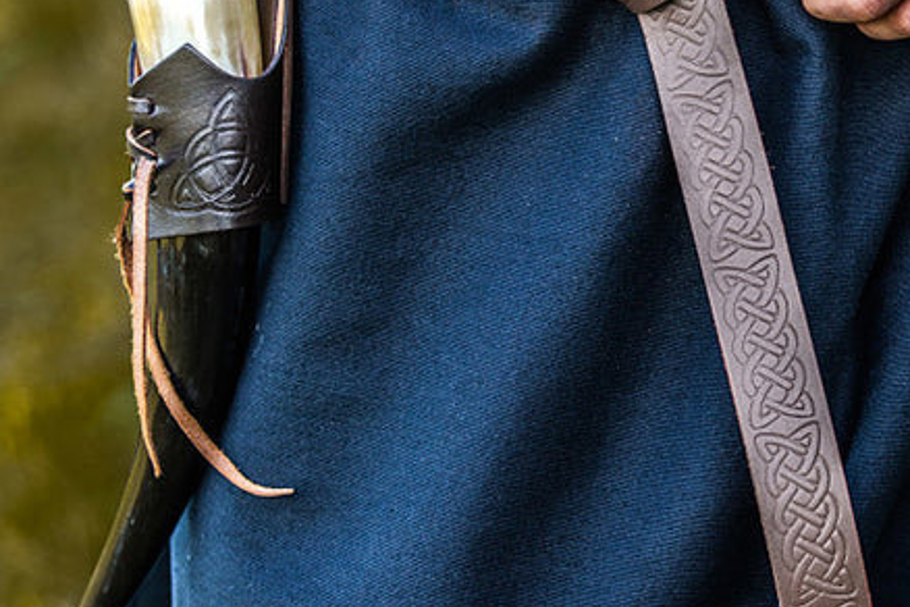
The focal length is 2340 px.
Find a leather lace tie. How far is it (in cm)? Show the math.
Pixel: (148, 335)
Edges: (127, 132), (235, 485)
Span in the image = √((235 - 127)² + (485 - 132)²) = 369 px
Physical span ≈ 13.1 cm
Distance = focal length · physical span / span in the image = 2340 · 13.1 / 369 = 83.1 cm
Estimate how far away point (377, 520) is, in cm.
82.0
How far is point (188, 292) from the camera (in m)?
0.843
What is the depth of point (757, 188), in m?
0.786
